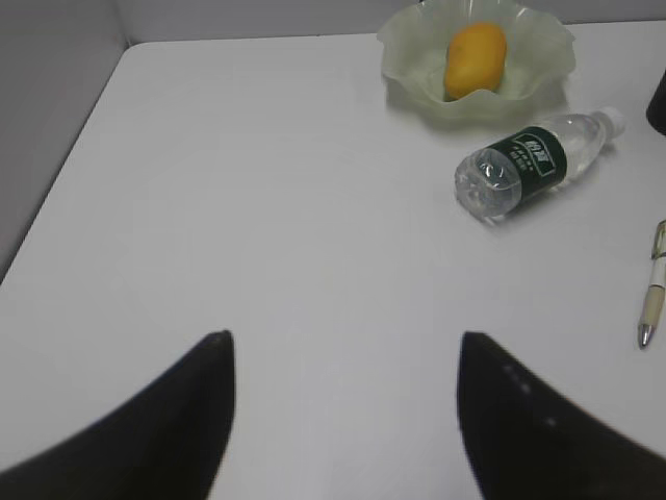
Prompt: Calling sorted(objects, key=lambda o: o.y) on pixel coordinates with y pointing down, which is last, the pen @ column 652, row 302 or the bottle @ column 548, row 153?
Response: The pen

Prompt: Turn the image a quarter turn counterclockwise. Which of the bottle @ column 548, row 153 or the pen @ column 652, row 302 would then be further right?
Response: The pen

